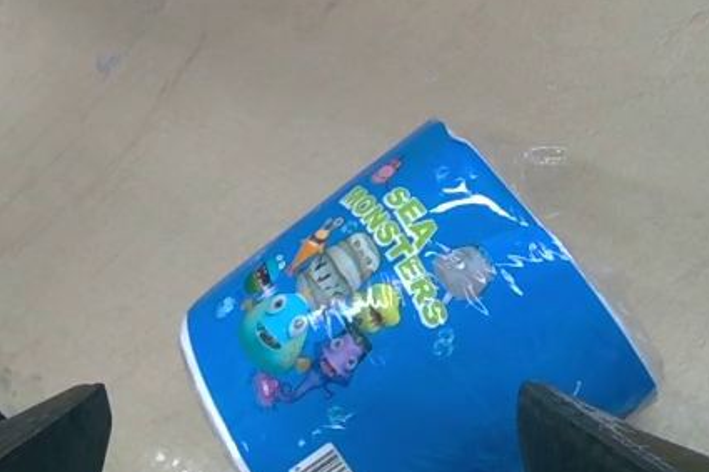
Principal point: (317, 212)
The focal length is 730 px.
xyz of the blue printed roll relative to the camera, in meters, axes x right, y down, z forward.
0.012, 0.033, 0.186

